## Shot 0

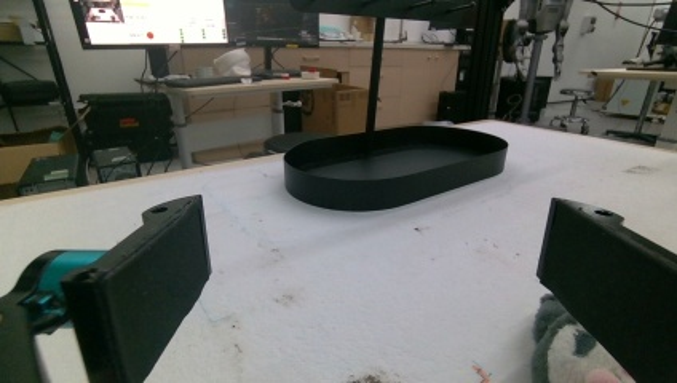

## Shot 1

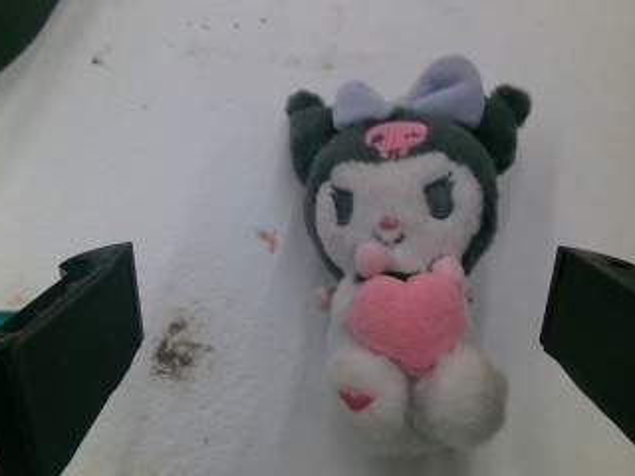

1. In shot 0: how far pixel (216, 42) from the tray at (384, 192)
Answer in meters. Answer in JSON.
{"value_m": 1.61}
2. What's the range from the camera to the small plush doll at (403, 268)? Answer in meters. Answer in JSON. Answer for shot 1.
{"value_m": 0.12}
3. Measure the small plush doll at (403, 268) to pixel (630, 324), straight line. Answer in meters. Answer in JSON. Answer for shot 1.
{"value_m": 0.05}
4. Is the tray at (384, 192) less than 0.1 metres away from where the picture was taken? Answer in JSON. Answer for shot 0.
{"value": false}
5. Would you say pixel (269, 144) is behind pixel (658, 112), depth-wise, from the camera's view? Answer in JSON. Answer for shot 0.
{"value": false}
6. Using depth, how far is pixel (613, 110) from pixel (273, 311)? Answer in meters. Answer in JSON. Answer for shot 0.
{"value_m": 4.84}
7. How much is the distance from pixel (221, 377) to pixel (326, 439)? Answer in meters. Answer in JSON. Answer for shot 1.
{"value_m": 0.04}
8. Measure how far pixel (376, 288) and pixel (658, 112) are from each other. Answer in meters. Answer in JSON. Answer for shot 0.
{"value_m": 4.58}
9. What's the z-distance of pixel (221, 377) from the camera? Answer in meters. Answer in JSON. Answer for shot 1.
{"value_m": 0.16}
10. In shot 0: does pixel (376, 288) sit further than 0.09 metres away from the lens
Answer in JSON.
{"value": true}
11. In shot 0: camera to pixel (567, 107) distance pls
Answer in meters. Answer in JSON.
{"value_m": 3.85}
